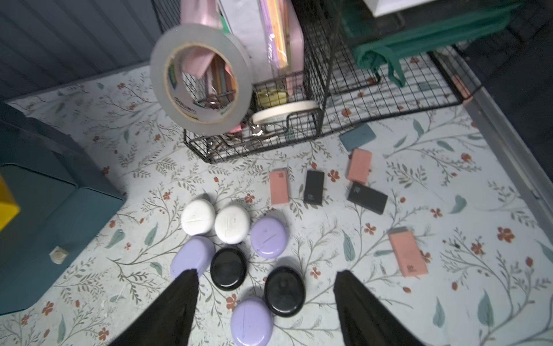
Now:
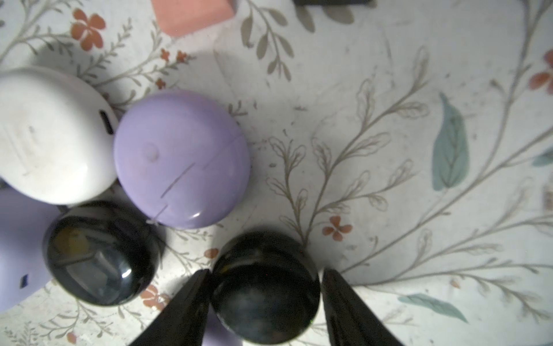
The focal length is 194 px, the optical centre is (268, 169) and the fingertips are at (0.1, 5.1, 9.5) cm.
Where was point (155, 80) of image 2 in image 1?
[263, 213]
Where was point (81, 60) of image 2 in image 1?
[244, 204]
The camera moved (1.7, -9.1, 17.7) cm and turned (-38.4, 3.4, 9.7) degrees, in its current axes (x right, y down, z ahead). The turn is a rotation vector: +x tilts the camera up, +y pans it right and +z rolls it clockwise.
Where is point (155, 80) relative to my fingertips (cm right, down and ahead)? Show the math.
Same point in image 1: (263, 213)
Lens distortion: small
Without the rotation = (263, 213) rotated by (38.4, -3.4, -9.7) degrees = (246, 78)
Disparity in x = 246 - 155 = 91 px
Pixels from centre = 246 - 268 = -22 px
Depth = (focal length × move right - pixels from centre × move ahead) / disparity = (194 × 1.7 - (-22) × 17.7) / 91 = (329.8 - (-389.4)) / 91 = 719.2 / 91 = 7.9 cm
Right of the camera ≈ -4.6 cm
Down from the camera ≈ -3.4 cm
Offset = (right, down, depth) - fingertips = (-4.6, -3.4, 7.9) - (0.1, 5.1, 9.5) = (-4.7, -8.5, -1.6) cm
Would closing now pinch that exact spot? no
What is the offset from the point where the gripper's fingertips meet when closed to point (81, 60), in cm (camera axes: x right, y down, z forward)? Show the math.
Same point in image 1: (244, 204)
Lens distortion: small
Without the rotation = (244, 204) rotated by (38.4, -3.4, -9.7) degrees = (223, 71)
Disparity in x = 223 - 81 = 142 px
Pixels from centre = 223 - 268 = -45 px
Depth = (focal length × move right - pixels from centre × move ahead) / disparity = (194 × 1.7 - (-45) × 17.7) / 142 = (329.8 - (-796.5)) / 142 = 1126.3 / 142 = 7.9 cm
Right of the camera ≈ -7.6 cm
Down from the camera ≈ -4.2 cm
Offset = (right, down, depth) - fingertips = (-7.6, -4.2, 7.9) - (0.1, 5.1, 9.5) = (-7.7, -9.3, -1.6) cm
Would closing now pinch that exact spot? no
